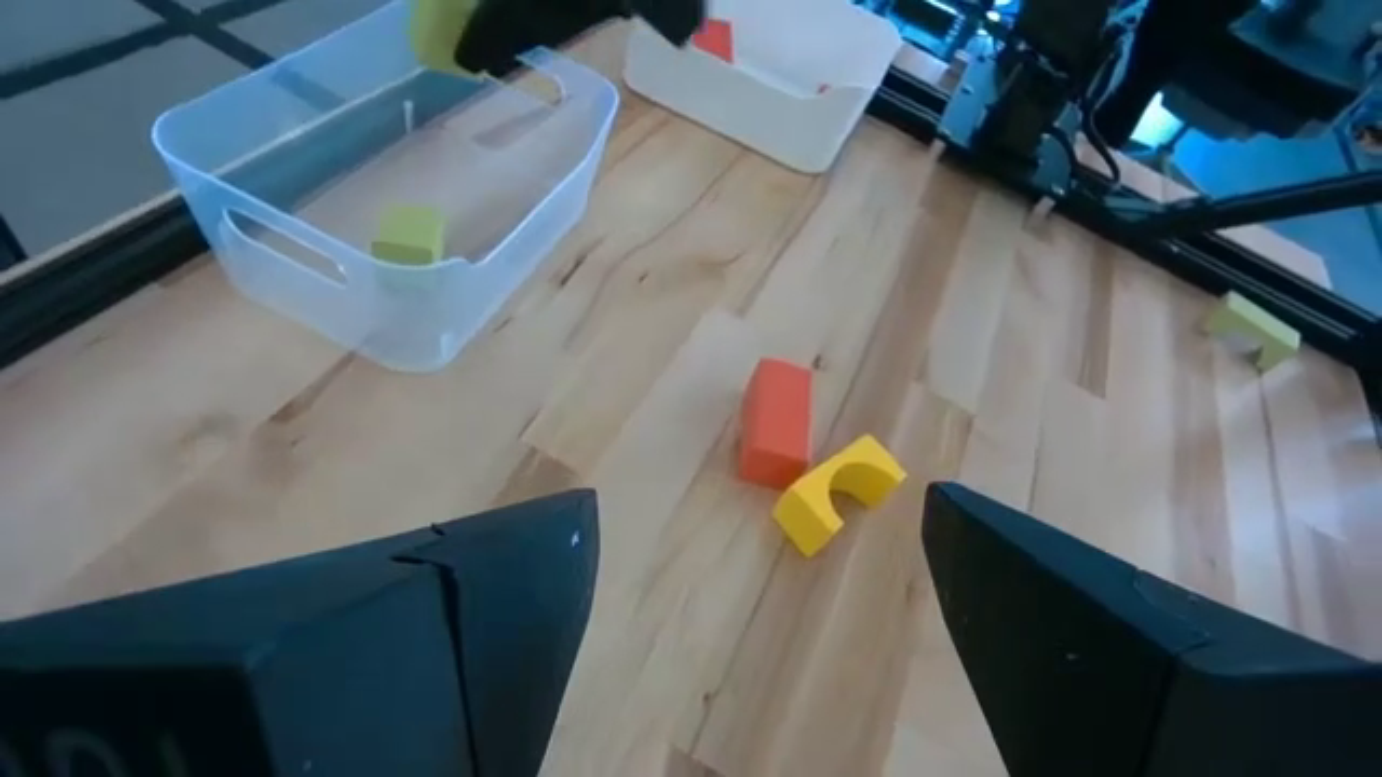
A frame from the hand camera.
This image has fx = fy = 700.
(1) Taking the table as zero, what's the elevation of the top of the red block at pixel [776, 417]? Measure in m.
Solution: 0.029
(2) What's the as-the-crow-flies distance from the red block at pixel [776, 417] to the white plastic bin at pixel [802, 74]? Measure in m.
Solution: 0.384
